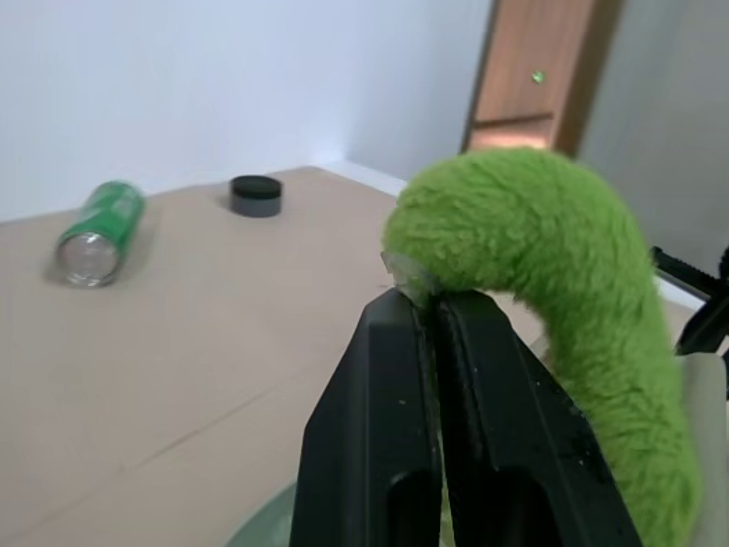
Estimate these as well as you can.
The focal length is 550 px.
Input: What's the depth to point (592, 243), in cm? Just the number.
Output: 8.4
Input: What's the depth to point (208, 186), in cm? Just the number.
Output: 72.3
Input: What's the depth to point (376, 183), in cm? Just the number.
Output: 85.4
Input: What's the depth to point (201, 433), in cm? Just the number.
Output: 33.3
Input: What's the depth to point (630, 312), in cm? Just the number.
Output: 8.6
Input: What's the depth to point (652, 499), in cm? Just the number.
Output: 8.3
